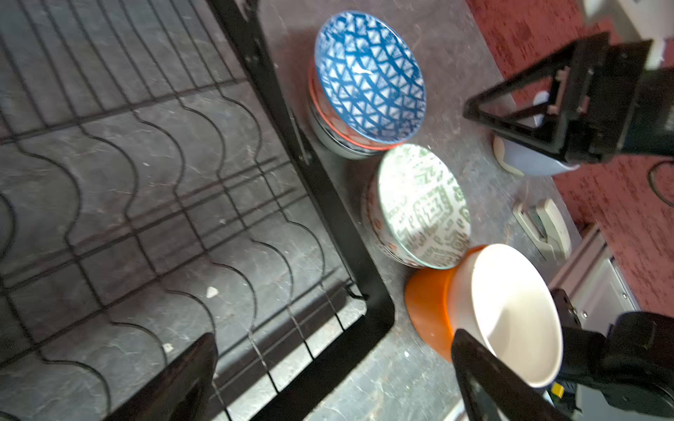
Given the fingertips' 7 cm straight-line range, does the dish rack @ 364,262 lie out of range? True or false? True
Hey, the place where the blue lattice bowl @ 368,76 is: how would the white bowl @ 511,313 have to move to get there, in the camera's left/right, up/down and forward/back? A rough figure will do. Left 15 cm, then up 24 cm, then forward 1 cm
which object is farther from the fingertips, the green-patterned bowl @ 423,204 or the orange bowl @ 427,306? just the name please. The green-patterned bowl
